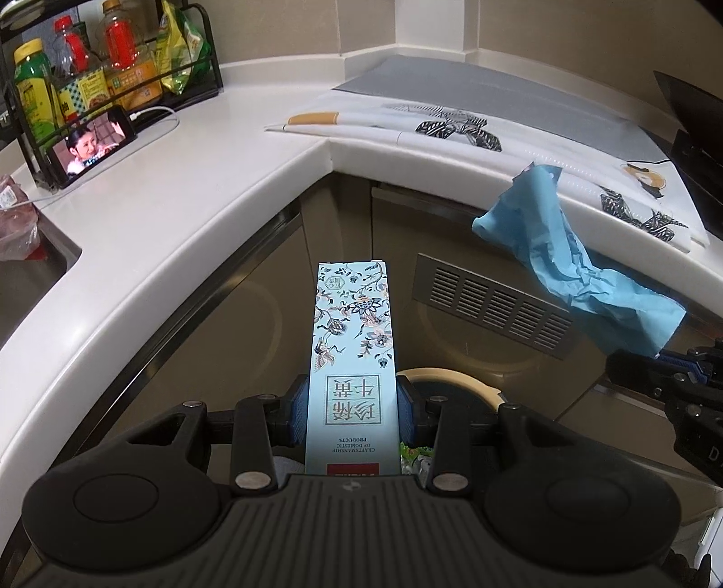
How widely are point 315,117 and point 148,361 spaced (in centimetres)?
29.0

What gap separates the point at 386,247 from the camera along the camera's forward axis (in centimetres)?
41.8

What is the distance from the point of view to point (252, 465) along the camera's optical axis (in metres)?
0.065

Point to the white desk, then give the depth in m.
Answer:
(149, 217), 0.254 m

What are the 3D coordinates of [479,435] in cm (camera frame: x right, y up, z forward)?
(3.4, -3.7, 8.6)

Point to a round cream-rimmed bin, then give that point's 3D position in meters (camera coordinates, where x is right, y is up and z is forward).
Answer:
(452, 380), at (0.146, -0.120, 0.500)

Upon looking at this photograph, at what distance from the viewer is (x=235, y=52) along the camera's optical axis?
512 millimetres

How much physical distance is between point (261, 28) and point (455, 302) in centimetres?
58.7

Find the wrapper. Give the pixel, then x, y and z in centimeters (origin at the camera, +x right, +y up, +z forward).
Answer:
(573, 267), at (11.6, 1.9, 15.5)

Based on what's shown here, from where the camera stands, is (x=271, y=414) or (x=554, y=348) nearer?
(x=271, y=414)

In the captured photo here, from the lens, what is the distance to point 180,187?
28.3 cm

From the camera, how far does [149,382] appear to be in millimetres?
230

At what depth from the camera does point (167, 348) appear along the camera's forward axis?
240 mm

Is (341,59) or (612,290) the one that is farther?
(341,59)

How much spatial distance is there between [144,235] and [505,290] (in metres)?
0.372

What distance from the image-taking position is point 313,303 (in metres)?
0.441

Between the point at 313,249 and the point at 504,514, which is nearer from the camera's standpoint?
the point at 504,514

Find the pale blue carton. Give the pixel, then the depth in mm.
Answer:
[350, 358], 154 mm

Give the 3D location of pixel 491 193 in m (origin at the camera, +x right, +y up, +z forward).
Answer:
(0.119, 0.096, 0.273)

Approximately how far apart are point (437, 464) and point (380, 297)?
4.63 inches

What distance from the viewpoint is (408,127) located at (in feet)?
0.971
